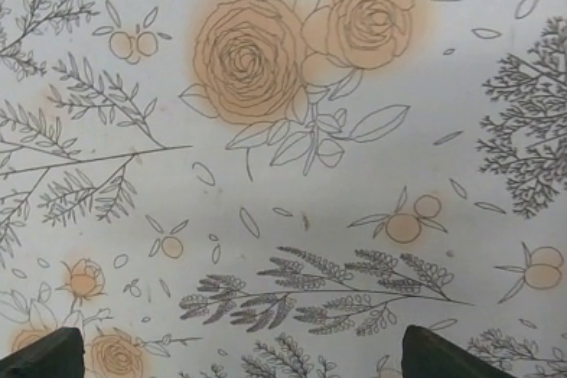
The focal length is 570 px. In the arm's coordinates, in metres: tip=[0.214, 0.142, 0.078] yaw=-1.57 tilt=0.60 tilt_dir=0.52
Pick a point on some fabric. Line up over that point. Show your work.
Fabric: pixel (235, 147)
Where the gripper would land: (304, 259)
Error right in the image ≈ -0.026 m
Error up in the image ≈ 0.040 m
Image right, in the arm's axes = (cos(yaw), sin(yaw)) = (cos(-1.57), sin(-1.57)) = (0.001, -1.000)
Image up, in the arm's axes = (-sin(yaw), cos(yaw)) = (1.000, 0.001)
Move = error right × image right + error up × image up = -0.026 × (0.001, -1.000) + 0.040 × (1.000, 0.001) = (0.040, 0.026) m
New position = tip + move = (0.214, 0.142) + (0.040, 0.026) = (0.254, 0.168) m
Distance to move = √(0.040² + 0.026²) = 0.048 m
Lined up before moving (within 0.02 m)? 0.048 ≥ 0.02, so no
